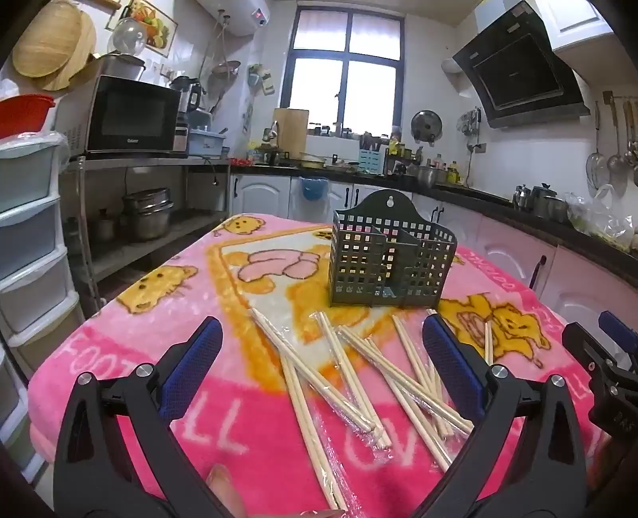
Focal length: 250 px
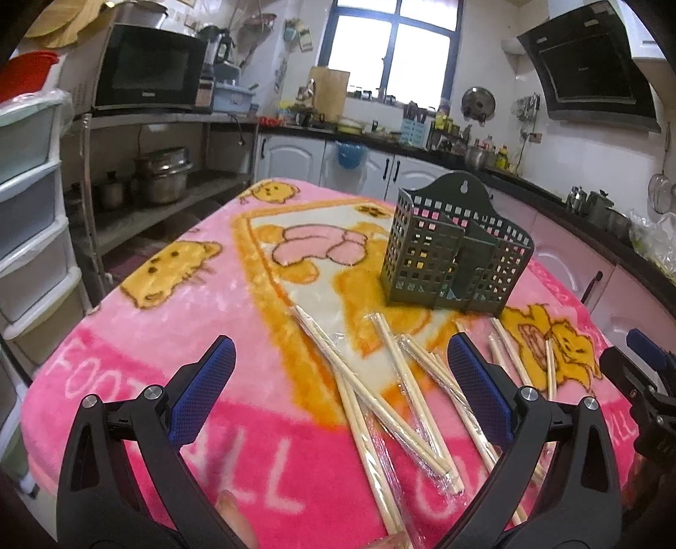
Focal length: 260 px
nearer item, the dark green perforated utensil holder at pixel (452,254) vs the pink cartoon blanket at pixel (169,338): The pink cartoon blanket
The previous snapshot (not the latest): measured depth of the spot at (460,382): 6.7 centimeters
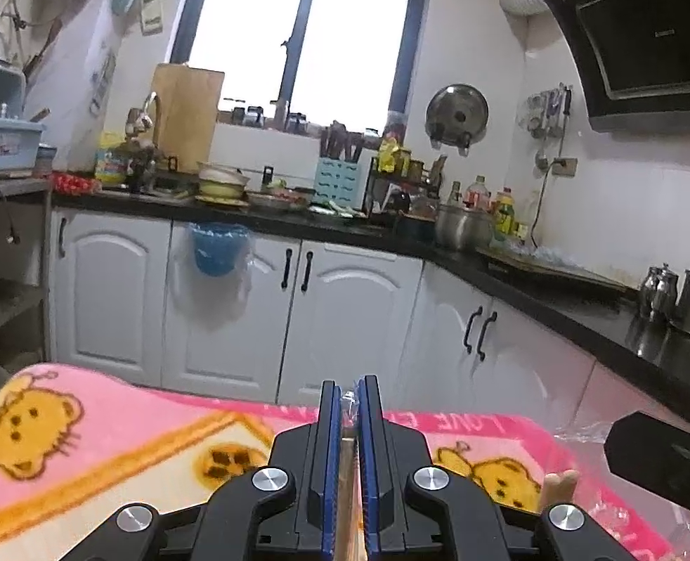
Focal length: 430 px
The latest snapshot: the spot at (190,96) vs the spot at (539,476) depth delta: 114.1 centimeters
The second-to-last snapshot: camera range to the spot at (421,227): 25.3 centimeters
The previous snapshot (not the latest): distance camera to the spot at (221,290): 26.1 centimeters
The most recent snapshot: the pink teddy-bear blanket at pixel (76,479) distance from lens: 33.3 centimeters
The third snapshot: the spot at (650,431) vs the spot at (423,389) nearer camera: The spot at (650,431)
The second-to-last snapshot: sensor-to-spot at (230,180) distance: 127.7 centimeters
